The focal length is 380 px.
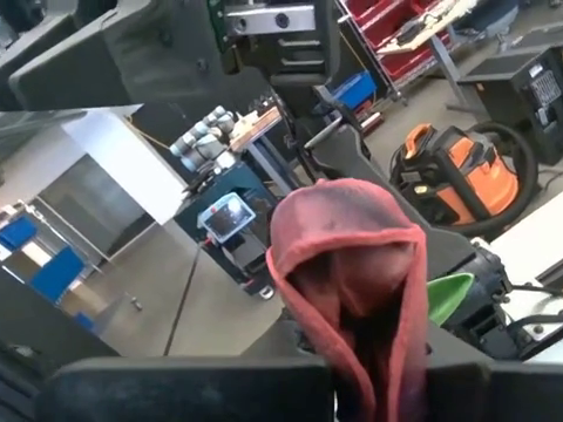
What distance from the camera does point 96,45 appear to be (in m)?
0.14

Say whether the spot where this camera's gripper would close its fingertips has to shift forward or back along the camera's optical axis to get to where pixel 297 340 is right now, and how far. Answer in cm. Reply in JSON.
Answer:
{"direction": "back", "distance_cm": 4.5}

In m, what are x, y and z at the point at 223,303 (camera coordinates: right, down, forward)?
(-0.461, 0.741, 3.086)

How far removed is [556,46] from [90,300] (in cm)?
460.4

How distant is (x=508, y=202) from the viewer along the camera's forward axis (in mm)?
1530

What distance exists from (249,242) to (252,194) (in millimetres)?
363

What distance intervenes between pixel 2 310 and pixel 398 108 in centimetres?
357.7

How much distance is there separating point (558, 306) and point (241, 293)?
2761mm

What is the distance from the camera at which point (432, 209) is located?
1.61 m

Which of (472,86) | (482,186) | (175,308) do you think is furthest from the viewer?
(175,308)

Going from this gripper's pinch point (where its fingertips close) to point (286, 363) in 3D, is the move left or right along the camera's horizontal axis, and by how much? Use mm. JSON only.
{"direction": "left", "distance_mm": 18}

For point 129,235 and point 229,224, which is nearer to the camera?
point 229,224

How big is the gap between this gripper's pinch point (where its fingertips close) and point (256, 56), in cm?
11.6

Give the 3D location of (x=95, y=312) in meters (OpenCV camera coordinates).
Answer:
(-1.935, 1.062, 4.083)

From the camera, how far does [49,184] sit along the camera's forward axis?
181.16 inches

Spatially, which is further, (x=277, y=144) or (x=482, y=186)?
(x=277, y=144)

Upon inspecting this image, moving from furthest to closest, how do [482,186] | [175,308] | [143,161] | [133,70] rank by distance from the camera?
1. [143,161]
2. [175,308]
3. [482,186]
4. [133,70]

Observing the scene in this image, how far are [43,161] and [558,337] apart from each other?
517.5cm

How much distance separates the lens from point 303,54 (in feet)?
0.54

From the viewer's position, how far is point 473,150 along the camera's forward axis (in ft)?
4.95

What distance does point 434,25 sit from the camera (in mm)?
2429

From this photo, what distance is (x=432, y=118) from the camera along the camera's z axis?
310.1 centimetres

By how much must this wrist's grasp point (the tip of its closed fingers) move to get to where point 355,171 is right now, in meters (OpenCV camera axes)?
(0.076, -0.069, 0.365)

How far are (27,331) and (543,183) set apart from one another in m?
2.93

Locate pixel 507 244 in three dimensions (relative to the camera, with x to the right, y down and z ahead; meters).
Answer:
(0.317, 0.047, 0.509)

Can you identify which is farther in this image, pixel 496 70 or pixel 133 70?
pixel 496 70

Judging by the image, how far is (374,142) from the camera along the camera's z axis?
11.594 ft
